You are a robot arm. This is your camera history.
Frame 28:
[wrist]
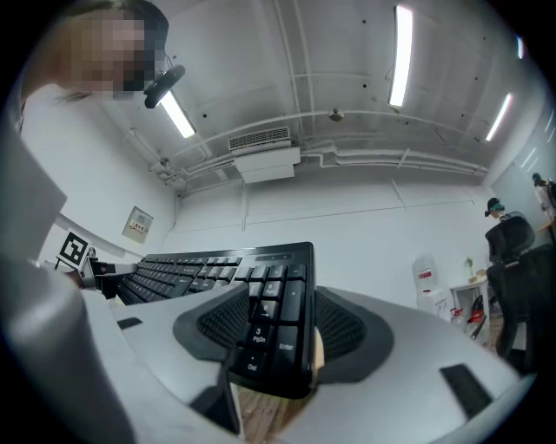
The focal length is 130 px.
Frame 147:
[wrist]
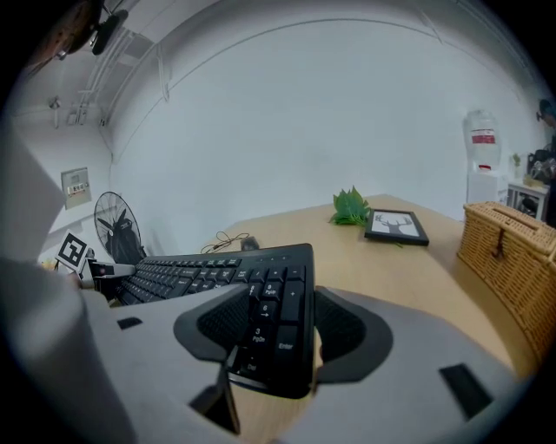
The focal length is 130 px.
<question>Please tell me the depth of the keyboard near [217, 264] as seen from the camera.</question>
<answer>It's 0.5 feet away.</answer>
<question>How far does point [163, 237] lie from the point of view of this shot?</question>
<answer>Close to 3.8 feet.</answer>
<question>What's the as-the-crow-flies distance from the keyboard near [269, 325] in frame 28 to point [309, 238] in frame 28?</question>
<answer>They're about 4.8 feet apart.</answer>
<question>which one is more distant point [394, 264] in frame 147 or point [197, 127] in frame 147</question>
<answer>Probably point [197, 127] in frame 147.</answer>
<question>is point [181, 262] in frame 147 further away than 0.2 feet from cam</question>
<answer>yes</answer>
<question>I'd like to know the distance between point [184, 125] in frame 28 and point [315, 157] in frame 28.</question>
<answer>Roughly 6.4 feet in a straight line.</answer>
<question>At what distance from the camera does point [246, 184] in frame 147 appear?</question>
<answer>Its depth is about 2.6 feet.</answer>
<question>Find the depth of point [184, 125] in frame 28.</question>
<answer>I'd estimate 3.8 feet.</answer>
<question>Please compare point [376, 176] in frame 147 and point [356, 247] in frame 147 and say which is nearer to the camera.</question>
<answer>Point [356, 247] in frame 147, I think.</answer>
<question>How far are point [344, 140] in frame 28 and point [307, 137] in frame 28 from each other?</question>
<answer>Straight line: 1.7 feet.</answer>
